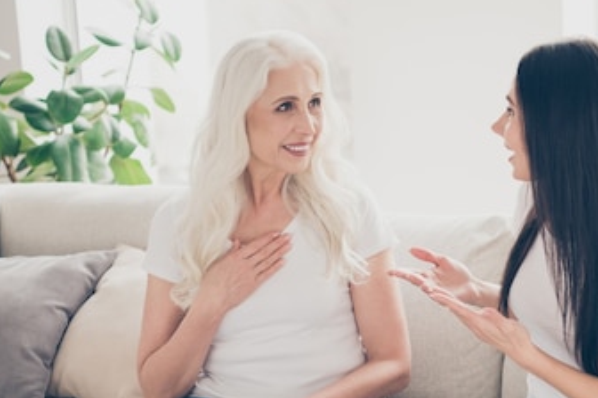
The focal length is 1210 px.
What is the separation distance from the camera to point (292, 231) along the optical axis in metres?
2.27

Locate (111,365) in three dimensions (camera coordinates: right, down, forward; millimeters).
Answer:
(-390, 347, 2548)

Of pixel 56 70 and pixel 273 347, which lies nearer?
pixel 273 347

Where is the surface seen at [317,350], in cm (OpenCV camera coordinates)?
(3, 28, 222)

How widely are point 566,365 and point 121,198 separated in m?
1.47

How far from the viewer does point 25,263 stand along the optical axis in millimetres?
2814

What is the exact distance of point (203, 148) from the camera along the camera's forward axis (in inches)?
91.0

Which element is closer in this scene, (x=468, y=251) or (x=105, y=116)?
(x=468, y=251)

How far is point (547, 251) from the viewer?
1.83 meters

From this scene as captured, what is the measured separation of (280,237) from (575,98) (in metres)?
0.69

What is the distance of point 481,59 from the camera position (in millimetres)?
3187

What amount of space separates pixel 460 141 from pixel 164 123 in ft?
5.11

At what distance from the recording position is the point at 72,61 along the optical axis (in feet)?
12.2

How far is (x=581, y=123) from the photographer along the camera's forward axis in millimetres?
1752

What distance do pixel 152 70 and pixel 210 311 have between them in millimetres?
2434

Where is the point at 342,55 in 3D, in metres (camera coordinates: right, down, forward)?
(0.15, -0.47, 4.02)

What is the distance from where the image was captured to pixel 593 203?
5.76 ft

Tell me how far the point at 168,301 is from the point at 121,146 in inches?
60.7

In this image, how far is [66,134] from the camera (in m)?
3.71

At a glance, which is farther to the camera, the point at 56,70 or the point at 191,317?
the point at 56,70

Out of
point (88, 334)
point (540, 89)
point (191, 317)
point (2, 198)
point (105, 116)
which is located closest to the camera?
point (540, 89)

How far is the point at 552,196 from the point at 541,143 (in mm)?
82

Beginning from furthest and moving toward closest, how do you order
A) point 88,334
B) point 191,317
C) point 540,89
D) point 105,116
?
1. point 105,116
2. point 88,334
3. point 191,317
4. point 540,89
